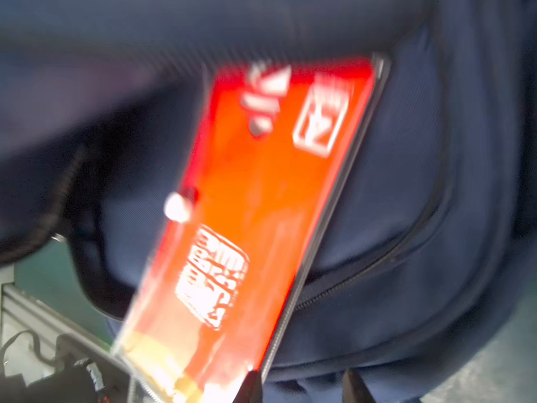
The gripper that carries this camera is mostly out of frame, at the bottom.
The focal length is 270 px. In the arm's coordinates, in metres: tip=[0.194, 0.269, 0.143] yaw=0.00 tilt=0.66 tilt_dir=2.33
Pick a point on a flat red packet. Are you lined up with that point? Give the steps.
Flat red packet: pixel (249, 232)
Where the gripper would land if lowered vertically: (373, 300)
Offset right in the picture ≈ -0.033 m
Offset up in the picture ≈ 0.050 m
Picture right, in the arm's axes = (cos(yaw), sin(yaw)) = (cos(0.00), sin(0.00)) = (1.000, 0.000)
Picture up, in the arm's axes = (-sin(yaw), cos(yaw)) = (0.000, 1.000)
Move = offset right · picture right + offset up · picture up = -0.033 · (1.000, 0.000) + 0.050 · (0.000, 1.000) = (-0.033, 0.050) m
New position = tip + move = (0.194, 0.269) + (-0.033, 0.050) = (0.161, 0.319) m
Length of the move = √((-0.033)² + 0.050²) = 0.060 m
Lined up (within 0.02 m)? 0.060 ≥ 0.02, so no
